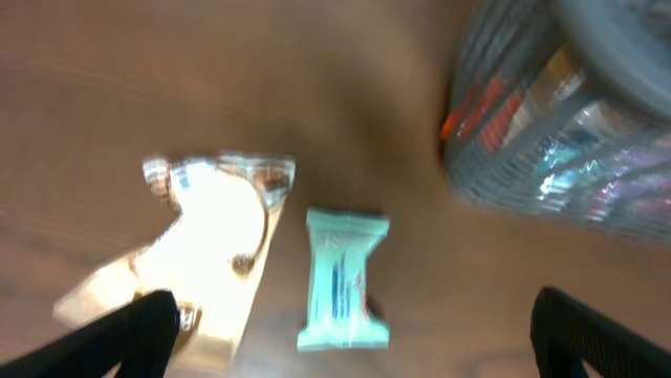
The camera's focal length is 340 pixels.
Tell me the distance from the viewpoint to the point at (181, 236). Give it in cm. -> It's about 35.8 centimeters away.
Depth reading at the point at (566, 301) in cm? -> It's roughly 7.3 centimeters from the lens.
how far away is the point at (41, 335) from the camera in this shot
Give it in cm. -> The depth is 32.7 centimeters.
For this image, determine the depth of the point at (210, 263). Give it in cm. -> Roughly 35.4 centimeters.
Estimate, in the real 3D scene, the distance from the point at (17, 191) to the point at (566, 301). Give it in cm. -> They're about 48.8 centimeters apart.
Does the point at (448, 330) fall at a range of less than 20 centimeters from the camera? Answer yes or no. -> No.
